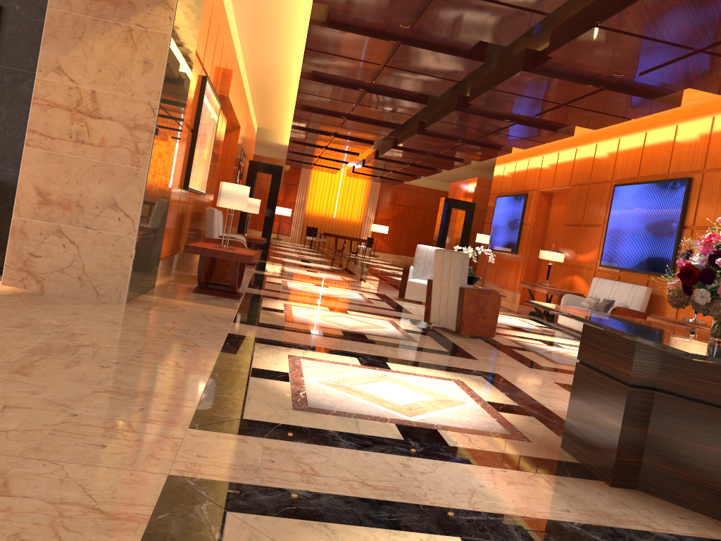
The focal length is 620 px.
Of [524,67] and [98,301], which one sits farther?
[524,67]

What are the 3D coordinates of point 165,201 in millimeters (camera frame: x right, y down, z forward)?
(-2032, -463, 6511)

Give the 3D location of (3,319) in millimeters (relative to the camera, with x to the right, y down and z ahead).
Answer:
(-2358, 489, 4126)

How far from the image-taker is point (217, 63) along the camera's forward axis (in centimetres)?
899

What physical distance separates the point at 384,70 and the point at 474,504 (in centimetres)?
721

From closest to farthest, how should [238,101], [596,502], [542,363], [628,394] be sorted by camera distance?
[596,502], [628,394], [542,363], [238,101]

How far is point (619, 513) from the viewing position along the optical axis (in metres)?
2.64

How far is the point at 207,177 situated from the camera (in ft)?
31.9

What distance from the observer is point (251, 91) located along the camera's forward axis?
1666cm

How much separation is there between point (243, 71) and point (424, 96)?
509cm

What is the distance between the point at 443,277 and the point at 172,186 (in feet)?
10.8

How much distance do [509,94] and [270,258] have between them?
25.4 ft

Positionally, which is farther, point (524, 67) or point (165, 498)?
point (524, 67)

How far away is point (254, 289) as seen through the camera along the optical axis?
8190 mm

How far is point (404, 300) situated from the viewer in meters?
10.4

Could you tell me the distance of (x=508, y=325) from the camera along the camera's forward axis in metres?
9.42

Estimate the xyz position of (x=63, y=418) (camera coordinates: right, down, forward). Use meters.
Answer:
(-1.24, 0.72, 2.60)

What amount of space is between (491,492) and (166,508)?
1.34m

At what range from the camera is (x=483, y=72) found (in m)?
11.1

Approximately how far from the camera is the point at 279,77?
14.4m

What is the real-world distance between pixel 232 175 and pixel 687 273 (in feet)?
36.4

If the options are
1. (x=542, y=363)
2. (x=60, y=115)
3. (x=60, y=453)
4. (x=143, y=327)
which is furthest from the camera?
(x=542, y=363)

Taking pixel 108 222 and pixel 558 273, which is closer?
pixel 108 222
